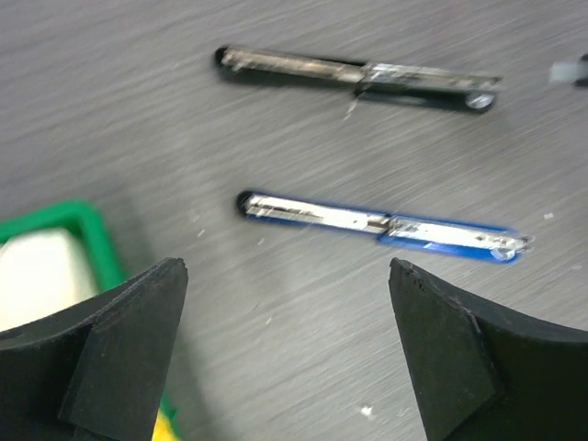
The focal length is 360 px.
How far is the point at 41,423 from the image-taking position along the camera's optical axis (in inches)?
2.58

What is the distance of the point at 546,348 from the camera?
58 mm

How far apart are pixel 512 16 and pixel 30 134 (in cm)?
51.4

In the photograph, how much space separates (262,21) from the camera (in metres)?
0.36

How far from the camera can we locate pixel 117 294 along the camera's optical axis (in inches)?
3.94

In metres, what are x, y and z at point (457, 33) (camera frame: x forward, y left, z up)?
(0.392, -0.179, 0.207)

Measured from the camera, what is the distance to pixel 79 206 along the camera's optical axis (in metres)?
0.28

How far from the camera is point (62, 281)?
9.98 inches

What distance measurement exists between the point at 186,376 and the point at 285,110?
264mm

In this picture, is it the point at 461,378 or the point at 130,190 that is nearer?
the point at 461,378

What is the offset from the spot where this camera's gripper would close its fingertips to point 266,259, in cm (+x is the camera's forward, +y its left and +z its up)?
(19.0, 2.3, -1.7)

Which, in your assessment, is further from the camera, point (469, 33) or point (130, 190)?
point (469, 33)

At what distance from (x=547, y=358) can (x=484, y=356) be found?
1.9cm

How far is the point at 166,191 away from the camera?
1.090 feet

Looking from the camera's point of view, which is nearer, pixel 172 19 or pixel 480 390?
pixel 480 390

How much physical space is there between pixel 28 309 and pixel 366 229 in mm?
268

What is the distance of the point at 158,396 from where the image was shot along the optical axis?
0.12 metres

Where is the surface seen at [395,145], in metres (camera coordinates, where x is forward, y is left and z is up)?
(0.369, -0.103, 0.079)

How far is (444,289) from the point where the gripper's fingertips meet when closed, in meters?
0.07

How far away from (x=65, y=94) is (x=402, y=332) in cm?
35.5

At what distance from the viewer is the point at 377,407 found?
1.113 feet

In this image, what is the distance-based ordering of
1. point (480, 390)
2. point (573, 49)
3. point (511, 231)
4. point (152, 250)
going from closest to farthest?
point (480, 390)
point (152, 250)
point (511, 231)
point (573, 49)

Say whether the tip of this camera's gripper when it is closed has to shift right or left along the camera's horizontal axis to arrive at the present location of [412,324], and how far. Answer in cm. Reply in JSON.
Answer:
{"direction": "right", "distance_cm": 4.3}

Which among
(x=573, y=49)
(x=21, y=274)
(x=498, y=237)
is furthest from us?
(x=573, y=49)

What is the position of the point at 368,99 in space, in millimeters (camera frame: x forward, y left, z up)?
(368, -76, 125)

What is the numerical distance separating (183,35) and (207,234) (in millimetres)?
196

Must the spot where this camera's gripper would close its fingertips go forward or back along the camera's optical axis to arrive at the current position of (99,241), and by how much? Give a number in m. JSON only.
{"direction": "forward", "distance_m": 0.121}
